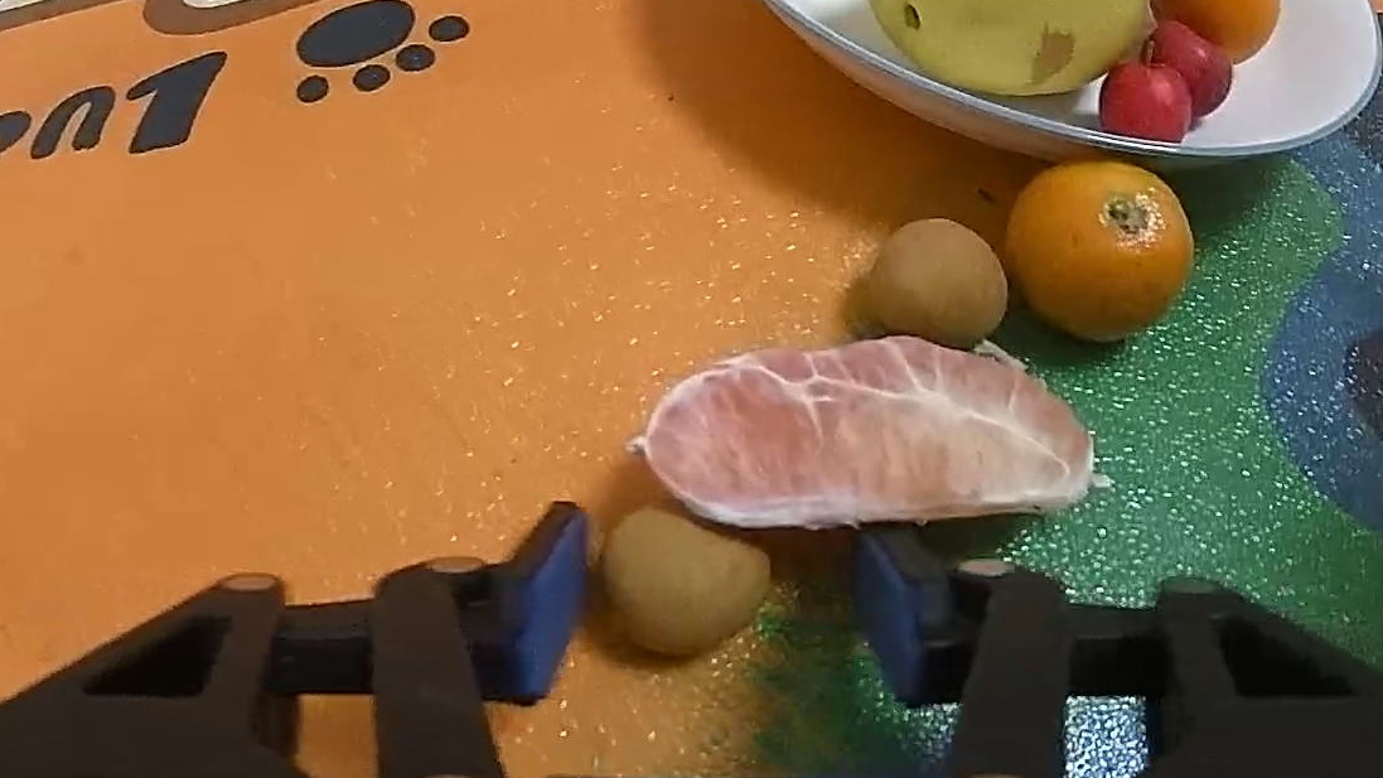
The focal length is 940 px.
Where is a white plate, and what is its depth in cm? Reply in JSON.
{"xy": [1301, 57], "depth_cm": 22.8}
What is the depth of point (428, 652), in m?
0.085
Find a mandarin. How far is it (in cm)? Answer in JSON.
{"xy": [1099, 252], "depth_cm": 17.2}
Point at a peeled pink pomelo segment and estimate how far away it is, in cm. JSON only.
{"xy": [866, 435], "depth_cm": 15.0}
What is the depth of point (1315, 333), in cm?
19.9
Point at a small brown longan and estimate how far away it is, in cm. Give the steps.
Position in the image: (686, 580)
Endpoints: (600, 556), (753, 621)
Apparent size = √((753 - 600)² + (621 - 556)²) = 166 px
True size ≈ 2.7 cm
Depth = focal length · true size / apparent size = 940 · 2.7 / 166 = 15.3 cm
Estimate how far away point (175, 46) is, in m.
0.259
